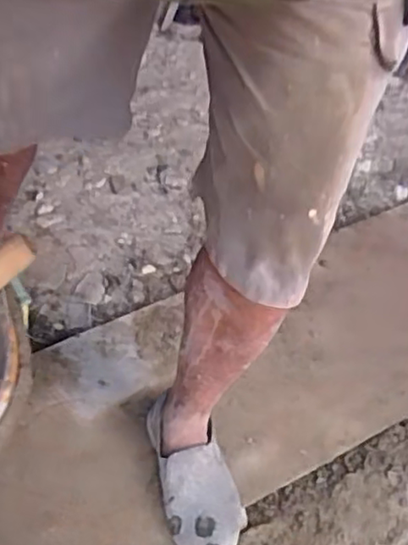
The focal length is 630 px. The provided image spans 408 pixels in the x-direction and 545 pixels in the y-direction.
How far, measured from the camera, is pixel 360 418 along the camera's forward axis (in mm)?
1018

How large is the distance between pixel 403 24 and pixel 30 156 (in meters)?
0.512

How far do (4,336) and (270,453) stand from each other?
19.15 inches

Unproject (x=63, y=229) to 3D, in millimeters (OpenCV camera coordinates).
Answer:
(-267, -77, 1203)

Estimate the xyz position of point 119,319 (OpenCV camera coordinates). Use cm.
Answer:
(-14.6, 8.3, 107.5)

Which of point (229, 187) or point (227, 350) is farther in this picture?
point (227, 350)

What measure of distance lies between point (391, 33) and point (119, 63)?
0.936 feet

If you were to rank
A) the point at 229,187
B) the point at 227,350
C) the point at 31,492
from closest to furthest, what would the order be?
the point at 229,187 → the point at 227,350 → the point at 31,492

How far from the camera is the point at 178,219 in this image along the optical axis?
1.282 metres

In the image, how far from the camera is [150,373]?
1.011 meters

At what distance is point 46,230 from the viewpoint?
119.6 cm

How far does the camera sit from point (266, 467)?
919mm

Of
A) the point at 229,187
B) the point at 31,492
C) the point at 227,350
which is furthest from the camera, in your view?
the point at 31,492

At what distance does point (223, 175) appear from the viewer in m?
0.620

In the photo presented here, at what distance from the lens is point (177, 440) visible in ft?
2.775

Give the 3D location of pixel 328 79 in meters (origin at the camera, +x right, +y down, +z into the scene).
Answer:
(0.092, -0.142, 0.550)

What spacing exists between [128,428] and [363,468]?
0.376 metres

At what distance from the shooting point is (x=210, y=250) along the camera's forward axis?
67.4 centimetres

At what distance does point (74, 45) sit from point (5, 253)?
0.726 feet

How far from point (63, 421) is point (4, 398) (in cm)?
32.5

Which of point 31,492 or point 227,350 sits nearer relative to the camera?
point 227,350

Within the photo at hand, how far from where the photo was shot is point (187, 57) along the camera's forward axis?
5.311 ft
